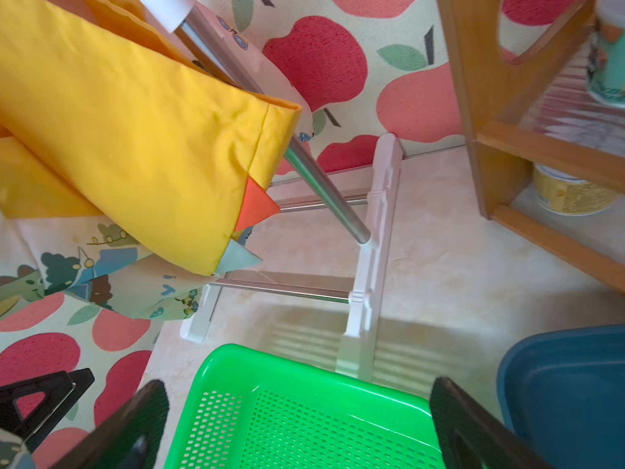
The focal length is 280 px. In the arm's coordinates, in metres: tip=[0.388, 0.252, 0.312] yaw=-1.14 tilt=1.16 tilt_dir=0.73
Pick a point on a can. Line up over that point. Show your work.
Can: at (568, 196)
Spot straight below the gripper: (450, 431)
Error right in the picture ≈ 0.175 m
Error up in the picture ≈ 0.187 m
Picture right, in the arm's axes = (cos(yaw), sin(yaw)) = (cos(-1.14), sin(-1.14)) = (0.418, -0.909)
Picture up, in the arm's axes = (-sin(yaw), cos(yaw)) = (0.909, 0.418)
Move = error right × picture right + error up × picture up = 0.175 × (0.418, -0.909) + 0.187 × (0.909, 0.418) = (0.243, -0.081) m
Goal = tip + move = (0.388, 0.252) + (0.243, -0.081) = (0.631, 0.171) m
Distance to move = √(0.243² + (-0.081)²) = 0.256 m
Lined up to begin with (within 0.02 m)? 0.256 ≥ 0.02, so no
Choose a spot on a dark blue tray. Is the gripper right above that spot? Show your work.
Dark blue tray: at (593, 388)
Spot straight below the gripper: (450, 431)
Error right in the picture ≈ 0.131 m
Error up in the picture ≈ 0.030 m
Picture right, in the arm's axes = (cos(yaw), sin(yaw)) = (cos(-1.14), sin(-1.14)) = (0.418, -0.909)
Picture up, in the arm's axes = (-sin(yaw), cos(yaw)) = (0.909, 0.418)
Move = error right × picture right + error up × picture up = 0.131 × (0.418, -0.909) + 0.030 × (0.909, 0.418) = (0.082, -0.107) m
Goal = tip + move = (0.388, 0.252) + (0.082, -0.107) = (0.470, 0.145) m
Distance to move = √(0.082² + (-0.107)²) = 0.135 m
Lined up (within 0.02 m)? 0.135 ≥ 0.02, so no
